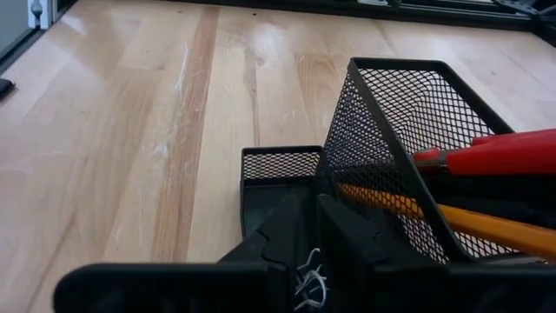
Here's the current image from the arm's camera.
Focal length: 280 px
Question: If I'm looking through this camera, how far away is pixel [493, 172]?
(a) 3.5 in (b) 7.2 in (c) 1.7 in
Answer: (a) 3.5 in

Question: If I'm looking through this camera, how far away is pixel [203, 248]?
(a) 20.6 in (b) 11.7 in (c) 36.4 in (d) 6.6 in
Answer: (d) 6.6 in

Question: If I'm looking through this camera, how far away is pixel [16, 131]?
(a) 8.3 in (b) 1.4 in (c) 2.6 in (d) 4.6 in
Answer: (a) 8.3 in

